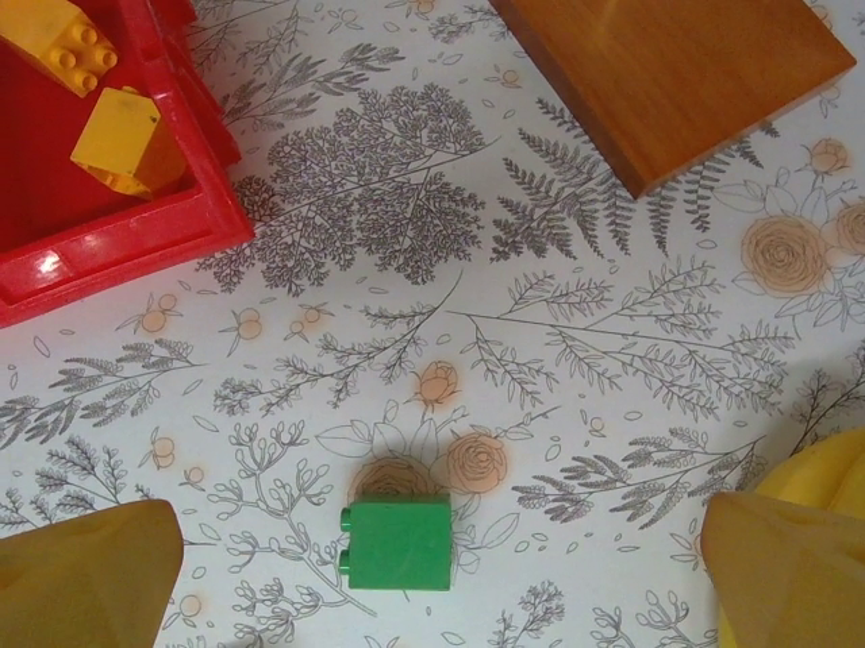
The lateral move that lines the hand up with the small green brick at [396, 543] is 16 mm to the left.
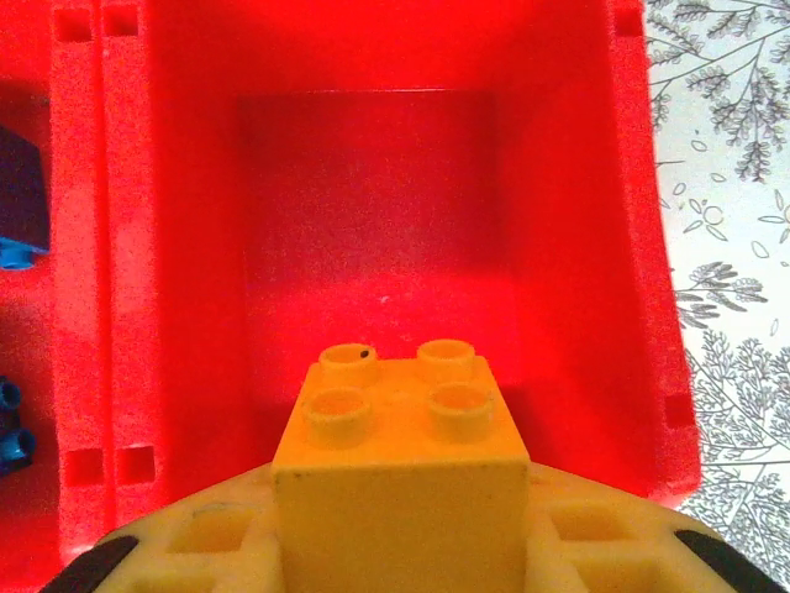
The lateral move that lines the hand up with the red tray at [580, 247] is 48 mm to the right.
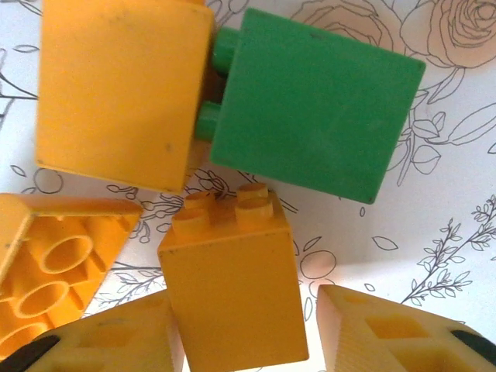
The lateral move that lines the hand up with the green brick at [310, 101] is 11 mm to the right.
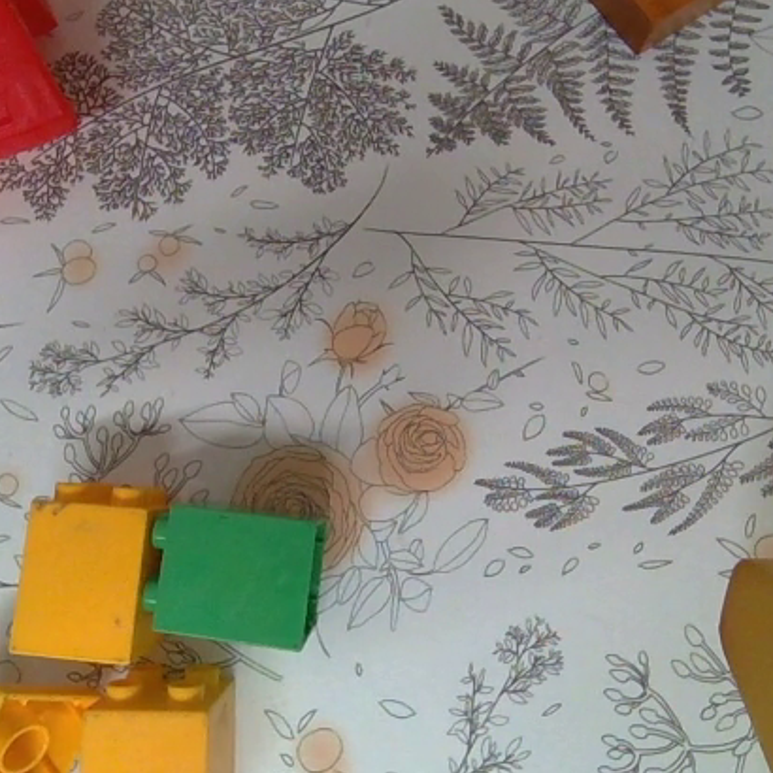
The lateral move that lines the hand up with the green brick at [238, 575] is 29 mm to the left.
